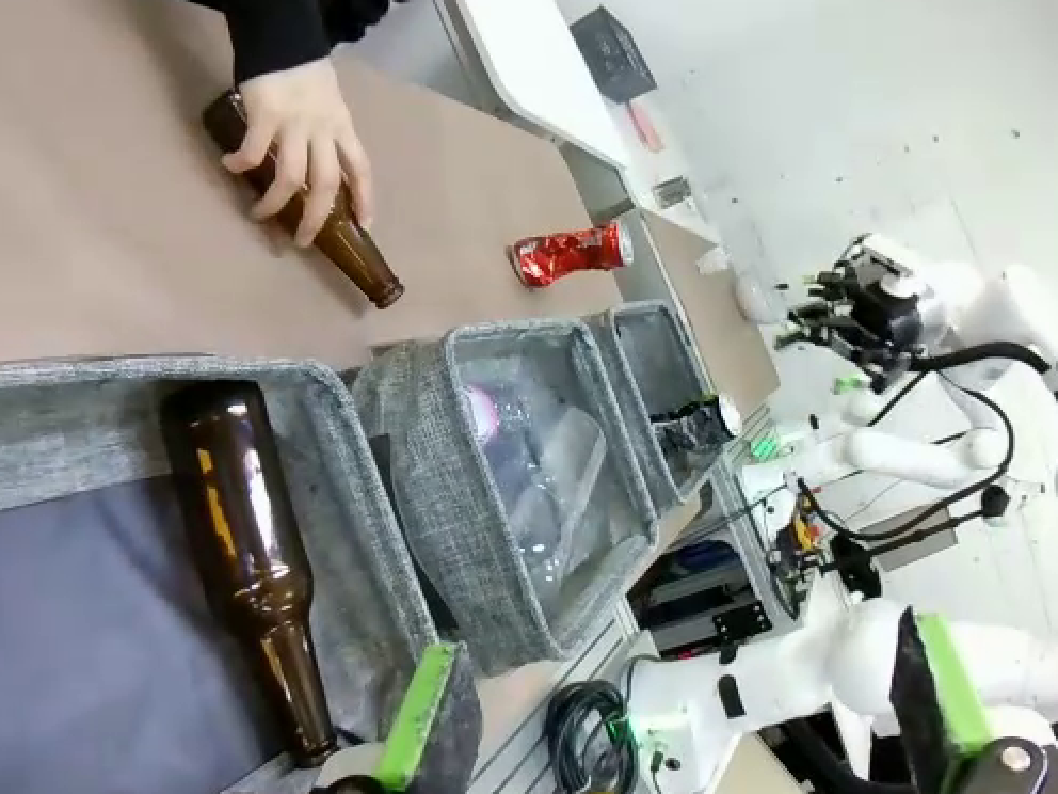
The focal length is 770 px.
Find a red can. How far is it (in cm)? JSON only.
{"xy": [553, 257], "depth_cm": 82.3}
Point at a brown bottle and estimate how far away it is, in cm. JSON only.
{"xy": [216, 430], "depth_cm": 34.8}
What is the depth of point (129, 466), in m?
0.338
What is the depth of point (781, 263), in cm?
322.9
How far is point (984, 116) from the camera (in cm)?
270.9
